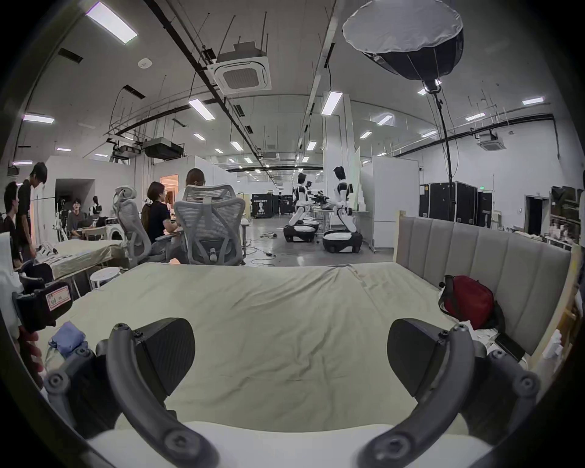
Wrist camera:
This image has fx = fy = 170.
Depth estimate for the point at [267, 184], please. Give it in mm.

7376mm

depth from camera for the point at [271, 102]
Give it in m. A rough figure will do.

5.23m

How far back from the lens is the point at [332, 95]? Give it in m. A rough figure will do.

2.98m

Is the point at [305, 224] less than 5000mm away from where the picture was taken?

yes

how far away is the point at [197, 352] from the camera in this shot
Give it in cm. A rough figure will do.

39cm

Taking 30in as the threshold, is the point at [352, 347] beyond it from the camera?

no

